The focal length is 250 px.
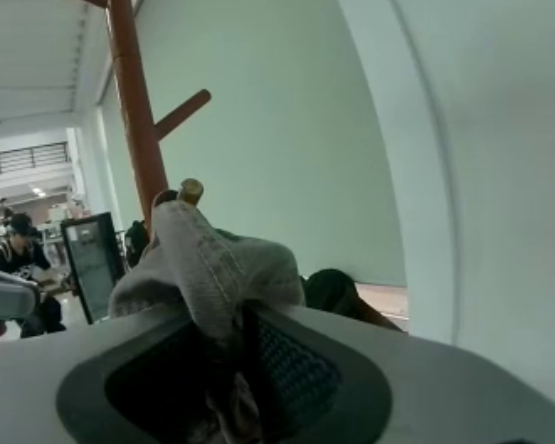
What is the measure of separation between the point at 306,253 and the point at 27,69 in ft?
10.045

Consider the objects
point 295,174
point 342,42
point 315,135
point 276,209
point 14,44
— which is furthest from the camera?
point 14,44

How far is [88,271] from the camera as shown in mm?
1453

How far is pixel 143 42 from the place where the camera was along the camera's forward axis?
1230 mm

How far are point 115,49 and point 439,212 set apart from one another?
52.8 centimetres

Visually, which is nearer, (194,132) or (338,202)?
(338,202)

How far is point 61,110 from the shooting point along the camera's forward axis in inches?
95.58

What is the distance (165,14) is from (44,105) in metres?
2.584

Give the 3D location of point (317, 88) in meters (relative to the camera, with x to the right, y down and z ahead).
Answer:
(0.121, -0.371, 0.654)

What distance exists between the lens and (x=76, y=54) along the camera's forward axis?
1.674m

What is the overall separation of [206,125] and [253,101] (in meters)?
0.328

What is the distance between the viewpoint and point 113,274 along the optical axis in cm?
150.1

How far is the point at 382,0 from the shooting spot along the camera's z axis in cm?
33.0

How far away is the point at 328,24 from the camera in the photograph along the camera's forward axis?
1.807 ft

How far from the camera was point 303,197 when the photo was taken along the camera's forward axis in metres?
0.826

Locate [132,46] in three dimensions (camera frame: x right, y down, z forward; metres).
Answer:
(-0.150, -0.180, 0.196)

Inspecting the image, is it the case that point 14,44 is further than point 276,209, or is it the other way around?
point 14,44

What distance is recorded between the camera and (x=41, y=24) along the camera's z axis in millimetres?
1104

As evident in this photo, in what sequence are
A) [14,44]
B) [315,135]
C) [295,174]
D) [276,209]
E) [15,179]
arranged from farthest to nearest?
[15,179] > [14,44] > [276,209] > [295,174] > [315,135]

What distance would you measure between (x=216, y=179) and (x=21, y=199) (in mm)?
5642

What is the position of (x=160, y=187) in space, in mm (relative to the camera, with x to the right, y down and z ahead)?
(-115, -31, 231)

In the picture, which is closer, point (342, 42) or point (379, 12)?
point (379, 12)

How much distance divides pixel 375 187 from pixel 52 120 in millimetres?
3814
